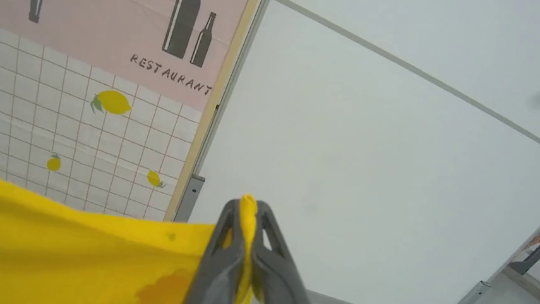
| the white wall at (400, 143) z distance from camera | 972 millimeters. |
| the spot at pixel (393, 199) distance from the white wall at (400, 143) | 190 millimeters. |
| measured depth of the spot at pixel (419, 275) | 1178 millimeters. |
| the spot at pixel (93, 146) depth (from camera) | 677 millimeters. |
| lens-to-spot at pixel (393, 199) distance | 1040 millimeters. |
